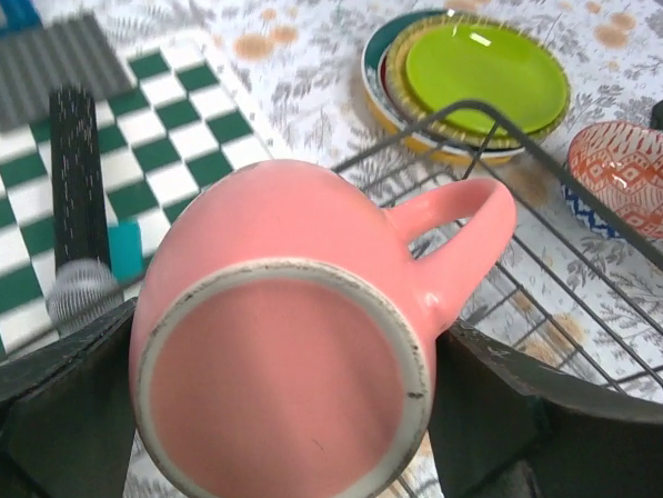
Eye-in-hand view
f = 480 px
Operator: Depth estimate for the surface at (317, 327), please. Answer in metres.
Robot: Estimated at 0.086 metres.
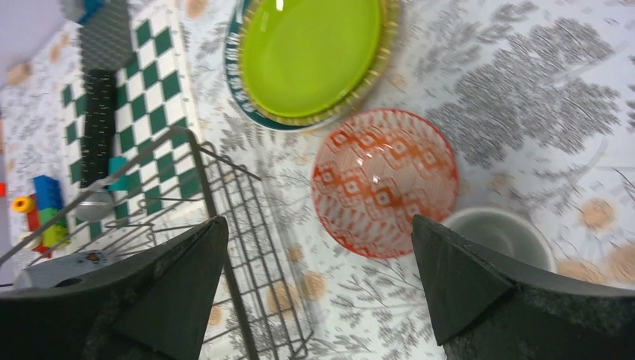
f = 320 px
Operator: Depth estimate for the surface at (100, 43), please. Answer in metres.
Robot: Estimated at 0.533 metres.
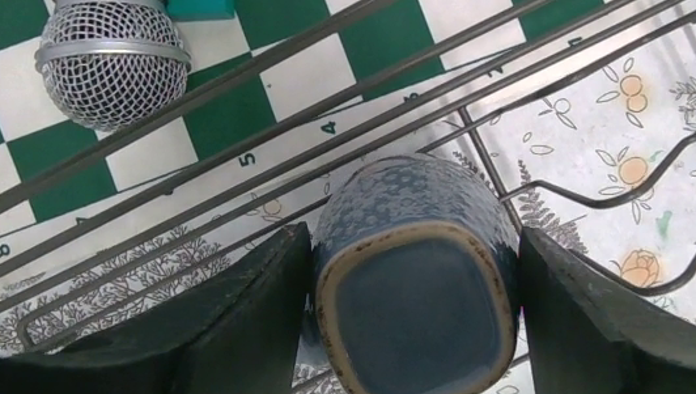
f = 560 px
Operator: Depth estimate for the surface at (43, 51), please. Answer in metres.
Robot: Estimated at 0.202 metres.
